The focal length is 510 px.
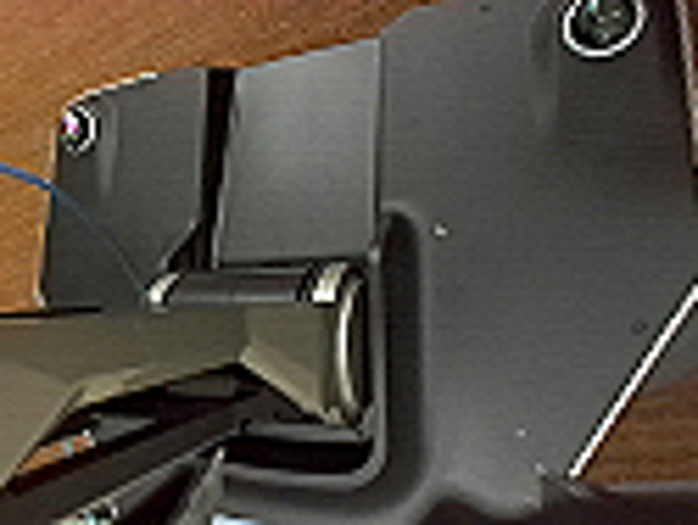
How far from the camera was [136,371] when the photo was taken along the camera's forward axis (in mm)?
199

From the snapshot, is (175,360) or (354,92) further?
(354,92)

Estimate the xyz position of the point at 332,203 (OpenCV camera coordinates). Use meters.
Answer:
(-0.017, -0.057, 0.488)

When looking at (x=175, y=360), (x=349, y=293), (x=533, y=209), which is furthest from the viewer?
(x=533, y=209)

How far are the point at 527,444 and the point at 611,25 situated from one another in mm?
318

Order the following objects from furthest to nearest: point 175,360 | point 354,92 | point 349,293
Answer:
point 354,92 > point 349,293 > point 175,360

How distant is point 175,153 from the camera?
0.525 m

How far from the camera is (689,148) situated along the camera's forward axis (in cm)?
37.7

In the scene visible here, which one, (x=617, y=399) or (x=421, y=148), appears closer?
(x=617, y=399)

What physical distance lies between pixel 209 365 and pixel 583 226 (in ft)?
0.966

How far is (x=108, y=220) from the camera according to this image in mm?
541

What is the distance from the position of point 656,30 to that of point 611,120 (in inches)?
2.85

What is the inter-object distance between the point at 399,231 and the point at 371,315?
2.96 inches

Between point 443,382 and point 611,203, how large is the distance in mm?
181

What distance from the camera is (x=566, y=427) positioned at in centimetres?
37.8

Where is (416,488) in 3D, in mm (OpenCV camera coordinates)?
(51, 174, 394)

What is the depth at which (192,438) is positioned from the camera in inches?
9.92

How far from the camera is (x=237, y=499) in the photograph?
43.5 cm

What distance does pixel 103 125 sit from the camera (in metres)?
0.561

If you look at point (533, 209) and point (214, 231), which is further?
point (214, 231)

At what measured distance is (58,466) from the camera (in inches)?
7.61

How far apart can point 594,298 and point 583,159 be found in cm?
10.6

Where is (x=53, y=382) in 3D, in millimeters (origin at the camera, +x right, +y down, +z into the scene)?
(-101, 41, 165)
